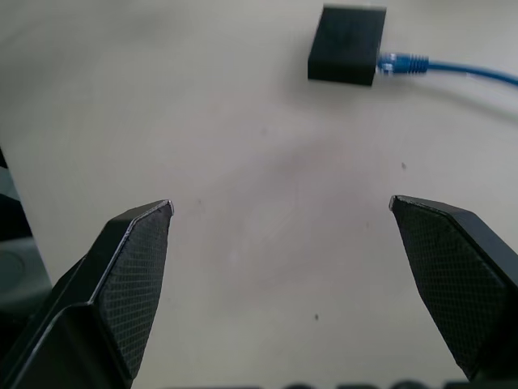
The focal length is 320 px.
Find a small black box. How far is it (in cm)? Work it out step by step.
Position in the image: (344, 53)
Edge pixels: (314, 38), (379, 49)
Size in the image = √((379 - 314)² + (49 - 38)²) = 66 px
Real size ≈ 4.3 cm
Depth = focal length × real size / size in the image = 320 × 4.3 / 66 = 20.8 cm
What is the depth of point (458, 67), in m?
0.201
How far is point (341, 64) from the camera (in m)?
0.204
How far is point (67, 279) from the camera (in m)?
0.061
